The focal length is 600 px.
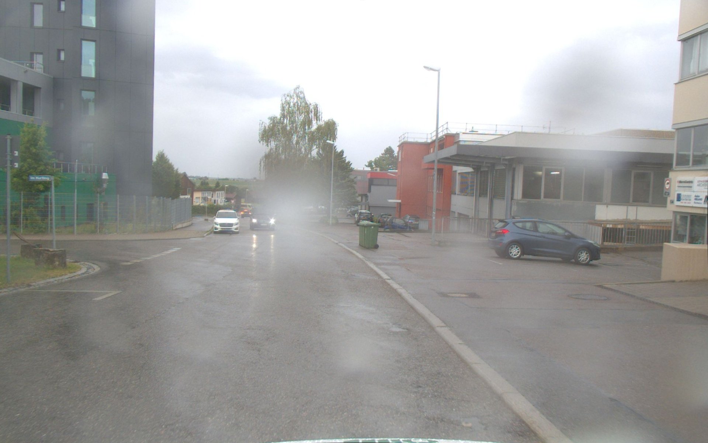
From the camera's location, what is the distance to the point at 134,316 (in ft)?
29.1

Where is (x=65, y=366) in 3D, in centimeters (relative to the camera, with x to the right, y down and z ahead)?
(-298, 144, 604)

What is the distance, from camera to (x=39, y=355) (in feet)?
21.3

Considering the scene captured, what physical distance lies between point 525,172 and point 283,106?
35929 millimetres

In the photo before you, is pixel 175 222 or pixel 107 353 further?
pixel 175 222

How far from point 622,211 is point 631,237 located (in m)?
1.58

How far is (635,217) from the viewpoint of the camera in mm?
35805

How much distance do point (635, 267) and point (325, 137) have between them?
45318 millimetres

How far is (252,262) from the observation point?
18.5 m

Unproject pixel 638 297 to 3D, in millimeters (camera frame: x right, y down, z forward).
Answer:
(5265, 1440, 11262)

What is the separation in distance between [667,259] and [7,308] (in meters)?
13.8

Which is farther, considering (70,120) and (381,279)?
(70,120)

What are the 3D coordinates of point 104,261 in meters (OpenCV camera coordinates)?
(-7.97, 1.31, 18.58)

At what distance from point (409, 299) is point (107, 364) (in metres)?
5.76

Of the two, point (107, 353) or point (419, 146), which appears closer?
point (107, 353)

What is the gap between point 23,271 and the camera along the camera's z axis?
49.9 feet

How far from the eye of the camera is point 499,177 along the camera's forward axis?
39374 mm

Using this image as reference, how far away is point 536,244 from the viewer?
21297 millimetres

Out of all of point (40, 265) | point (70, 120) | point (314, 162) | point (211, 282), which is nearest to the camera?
point (211, 282)

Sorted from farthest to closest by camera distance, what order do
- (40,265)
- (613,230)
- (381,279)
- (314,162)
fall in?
(314,162) → (613,230) → (40,265) → (381,279)

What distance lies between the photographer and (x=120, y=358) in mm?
6370

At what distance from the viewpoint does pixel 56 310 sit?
30.9 ft

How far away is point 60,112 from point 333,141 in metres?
26.4
